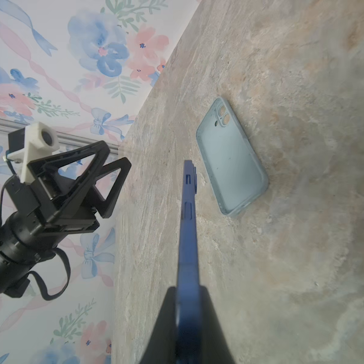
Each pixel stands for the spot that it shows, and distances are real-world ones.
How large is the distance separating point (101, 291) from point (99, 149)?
0.62 meters

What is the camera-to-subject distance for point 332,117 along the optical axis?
0.17m

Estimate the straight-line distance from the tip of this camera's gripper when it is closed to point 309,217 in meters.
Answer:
0.14

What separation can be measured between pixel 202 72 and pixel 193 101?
0.05m

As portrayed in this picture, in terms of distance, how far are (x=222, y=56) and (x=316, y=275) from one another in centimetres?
29.6

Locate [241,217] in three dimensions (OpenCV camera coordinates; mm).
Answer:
(71, 40, 240)

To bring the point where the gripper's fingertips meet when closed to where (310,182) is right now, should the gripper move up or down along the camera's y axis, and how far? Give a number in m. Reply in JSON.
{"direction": "up", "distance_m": 0.050}

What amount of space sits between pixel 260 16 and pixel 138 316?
1.835ft

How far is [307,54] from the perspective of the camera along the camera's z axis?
0.639ft

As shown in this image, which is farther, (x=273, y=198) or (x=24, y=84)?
(x=24, y=84)

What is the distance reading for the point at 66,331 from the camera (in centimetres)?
60.3

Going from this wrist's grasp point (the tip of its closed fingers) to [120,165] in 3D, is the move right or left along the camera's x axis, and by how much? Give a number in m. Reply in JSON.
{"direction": "left", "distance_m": 0.082}

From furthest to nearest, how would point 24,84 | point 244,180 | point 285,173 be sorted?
point 24,84, point 244,180, point 285,173

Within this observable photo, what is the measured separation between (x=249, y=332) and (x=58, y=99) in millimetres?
722

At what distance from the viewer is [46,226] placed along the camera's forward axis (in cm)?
20.0

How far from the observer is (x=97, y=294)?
0.67m

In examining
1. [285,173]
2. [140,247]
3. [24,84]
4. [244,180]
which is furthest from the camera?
[24,84]

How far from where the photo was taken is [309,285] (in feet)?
0.55

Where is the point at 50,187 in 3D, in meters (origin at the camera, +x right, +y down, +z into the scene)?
(-0.133, 0.005, 0.209)

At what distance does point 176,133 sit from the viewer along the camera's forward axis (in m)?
0.41

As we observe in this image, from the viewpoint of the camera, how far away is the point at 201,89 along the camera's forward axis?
0.35 metres

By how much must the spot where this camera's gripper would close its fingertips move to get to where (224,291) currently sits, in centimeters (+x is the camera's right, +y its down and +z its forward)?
(5.1, 7.5, 15.5)

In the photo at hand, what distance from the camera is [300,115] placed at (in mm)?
193

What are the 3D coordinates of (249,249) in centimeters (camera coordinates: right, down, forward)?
(7.5, 7.1, 22.6)

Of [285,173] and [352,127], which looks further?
[285,173]

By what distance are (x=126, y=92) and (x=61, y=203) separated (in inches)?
19.60

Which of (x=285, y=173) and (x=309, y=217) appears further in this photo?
(x=285, y=173)
